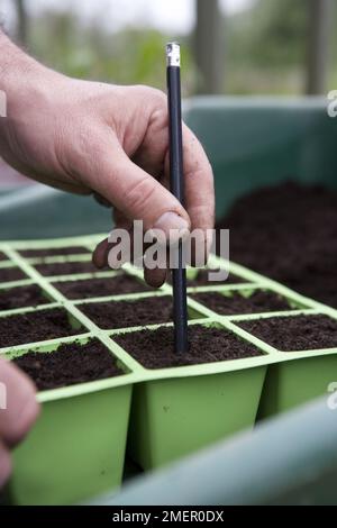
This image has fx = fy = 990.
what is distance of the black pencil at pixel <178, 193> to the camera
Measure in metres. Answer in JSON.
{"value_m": 0.558}
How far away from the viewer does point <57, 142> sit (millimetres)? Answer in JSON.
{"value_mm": 596}
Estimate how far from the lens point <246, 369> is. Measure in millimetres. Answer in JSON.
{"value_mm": 535}
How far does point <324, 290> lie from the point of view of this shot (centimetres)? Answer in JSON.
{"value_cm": 82.5}
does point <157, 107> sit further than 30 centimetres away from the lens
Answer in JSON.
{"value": true}
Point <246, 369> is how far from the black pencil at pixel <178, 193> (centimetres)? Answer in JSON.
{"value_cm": 10.6}
